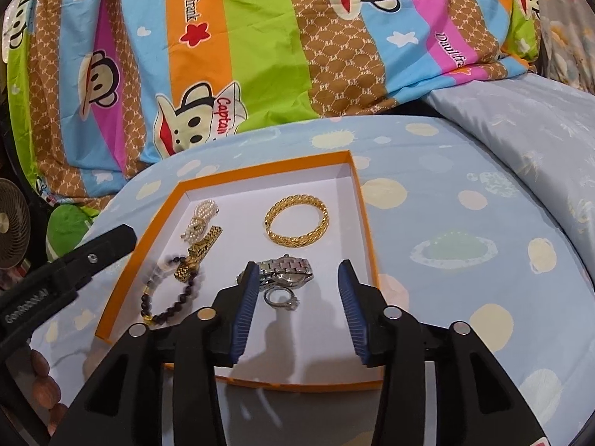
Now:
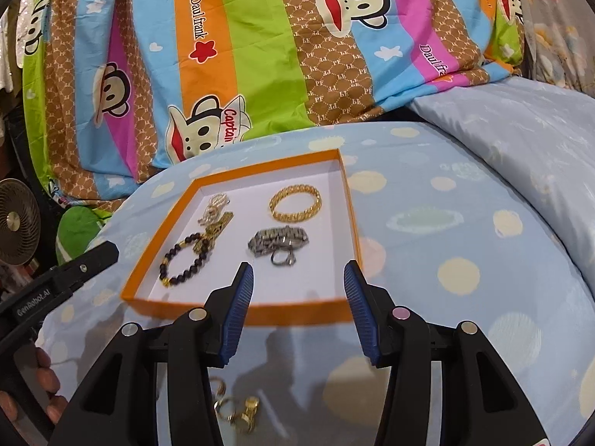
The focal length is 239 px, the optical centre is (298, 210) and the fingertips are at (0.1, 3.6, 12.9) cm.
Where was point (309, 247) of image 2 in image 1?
[314, 283]
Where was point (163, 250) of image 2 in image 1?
[143, 270]
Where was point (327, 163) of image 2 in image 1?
[335, 167]
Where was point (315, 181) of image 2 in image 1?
[320, 189]
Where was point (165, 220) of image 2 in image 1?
[146, 231]
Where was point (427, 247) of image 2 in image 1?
[458, 289]
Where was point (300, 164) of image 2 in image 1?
[303, 167]
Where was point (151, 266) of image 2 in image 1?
[129, 295]
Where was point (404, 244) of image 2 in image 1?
[431, 283]
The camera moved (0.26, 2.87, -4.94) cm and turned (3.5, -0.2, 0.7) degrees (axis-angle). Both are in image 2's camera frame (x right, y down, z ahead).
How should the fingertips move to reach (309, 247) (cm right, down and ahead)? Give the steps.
Same point in image 1: (314, 283)
Lens distortion: small
With the camera's turn undone = (314, 283) rotated by (-3.5, 0.2, -0.7) degrees = (316, 299)
Parallax in y = 299 − 247 = 52 px
Pixels from centre = 299 − 210 = 89 px
Depth = (focal length × move down − pixels from centre × move ahead) / parallax = (239 × 2.87 − 89 × (-4.94)) / 52 = (685.93 − (-439.66)) / 52 = 1125.59 / 52 = 21.6 cm
Right of the camera = (x − centre x) × depth / focal length = (309 − 298) × 21.6 / 239 = 1.0 cm
Down from the camera = (y − centre y) × depth / focal length = (247 − 210) × 21.6 / 239 = 3.3 cm
Offset = (right, down, depth) − fingertips = (1.0, 3.3, 21.6) − (0.1, 3.6, 12.9) = (0.9, -0.3, 8.7) cm
Would closing now pinch that exact spot? no
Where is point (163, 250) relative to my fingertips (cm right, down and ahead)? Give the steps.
Same point in image 1: (143, 270)
Lens distortion: too large to triangulate
Estimated depth ≈ 23.4 cm
Right of the camera ≈ -15.1 cm
Down from the camera ≈ 4.4 cm
Offset = (right, down, depth) − fingertips = (-15.1, 4.4, 23.4) − (0.1, 3.6, 12.9) = (-15.2, 0.8, 10.5) cm
Would closing now pinch that exact spot? no
